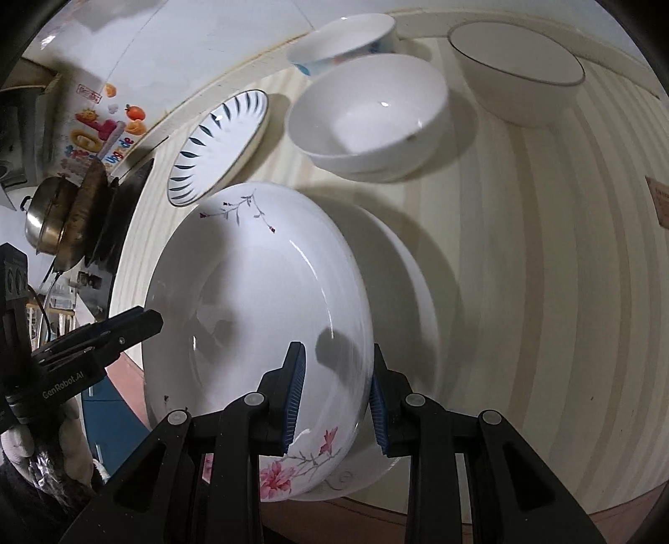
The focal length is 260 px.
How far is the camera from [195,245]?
0.591 ft

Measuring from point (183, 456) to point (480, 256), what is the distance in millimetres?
175

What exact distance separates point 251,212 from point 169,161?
387 millimetres

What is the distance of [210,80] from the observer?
12.17 inches

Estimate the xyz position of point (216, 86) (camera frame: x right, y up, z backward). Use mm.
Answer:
(-202, 342, -316)

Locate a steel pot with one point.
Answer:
(46, 218)

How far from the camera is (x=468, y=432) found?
0.201 ft

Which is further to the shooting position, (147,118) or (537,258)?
(147,118)

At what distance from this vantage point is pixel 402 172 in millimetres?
162

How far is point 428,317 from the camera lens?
0.140m

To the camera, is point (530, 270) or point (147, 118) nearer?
point (530, 270)

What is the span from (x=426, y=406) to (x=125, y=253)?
0.564 m

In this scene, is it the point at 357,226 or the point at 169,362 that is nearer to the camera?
the point at 357,226

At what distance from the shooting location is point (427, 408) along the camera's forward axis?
0.227 feet

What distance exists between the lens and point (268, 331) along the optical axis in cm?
15.6

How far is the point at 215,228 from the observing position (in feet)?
0.573

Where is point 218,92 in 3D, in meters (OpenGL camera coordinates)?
(-0.203, 0.339, -0.331)

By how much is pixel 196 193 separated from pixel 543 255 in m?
0.370
